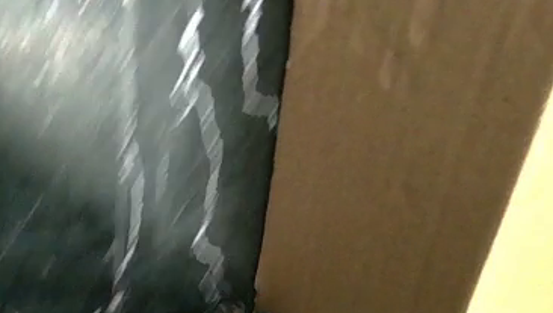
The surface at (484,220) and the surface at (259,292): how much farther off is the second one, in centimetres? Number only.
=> 5.1
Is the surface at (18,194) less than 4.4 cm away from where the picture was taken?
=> no
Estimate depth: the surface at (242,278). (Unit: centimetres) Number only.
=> 14.5
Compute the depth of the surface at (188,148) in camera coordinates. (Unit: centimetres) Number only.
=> 11.9
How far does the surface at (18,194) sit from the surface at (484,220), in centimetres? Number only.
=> 7.0
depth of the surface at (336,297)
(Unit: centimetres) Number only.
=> 12.5
